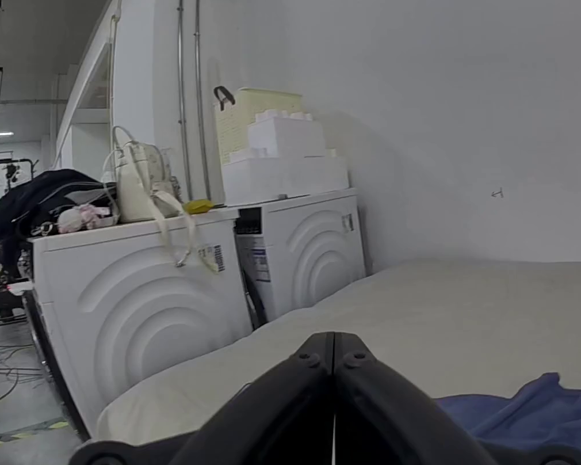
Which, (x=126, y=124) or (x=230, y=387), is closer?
(x=230, y=387)

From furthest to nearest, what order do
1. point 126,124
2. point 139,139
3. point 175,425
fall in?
point 126,124 → point 139,139 → point 175,425

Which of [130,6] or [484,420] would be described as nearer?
[484,420]

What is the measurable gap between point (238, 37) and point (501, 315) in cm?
222.9

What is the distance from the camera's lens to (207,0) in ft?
5.889

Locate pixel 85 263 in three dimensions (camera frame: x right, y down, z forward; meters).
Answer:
(-0.458, 0.080, 0.647)

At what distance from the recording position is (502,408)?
14.13 inches

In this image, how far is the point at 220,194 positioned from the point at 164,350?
50.27 inches

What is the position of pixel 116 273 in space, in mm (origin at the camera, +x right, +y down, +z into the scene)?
(-406, 102, 700)

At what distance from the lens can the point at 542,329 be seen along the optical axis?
0.530 meters

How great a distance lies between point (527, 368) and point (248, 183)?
93.1cm

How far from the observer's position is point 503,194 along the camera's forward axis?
3.516 ft

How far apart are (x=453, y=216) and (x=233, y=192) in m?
0.886

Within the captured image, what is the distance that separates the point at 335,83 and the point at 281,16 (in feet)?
2.102

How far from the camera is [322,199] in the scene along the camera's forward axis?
1246mm

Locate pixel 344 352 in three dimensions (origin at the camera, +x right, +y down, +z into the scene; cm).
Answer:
(1.6, 3.7, 9.6)

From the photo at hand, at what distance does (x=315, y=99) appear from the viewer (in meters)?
1.641

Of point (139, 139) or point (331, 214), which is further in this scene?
point (139, 139)

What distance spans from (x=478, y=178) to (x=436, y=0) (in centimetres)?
80.8

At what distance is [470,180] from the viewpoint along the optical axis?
3.802 feet

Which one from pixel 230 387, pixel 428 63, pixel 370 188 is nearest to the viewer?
pixel 230 387

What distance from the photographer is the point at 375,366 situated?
0.087m

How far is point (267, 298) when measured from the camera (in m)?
1.076
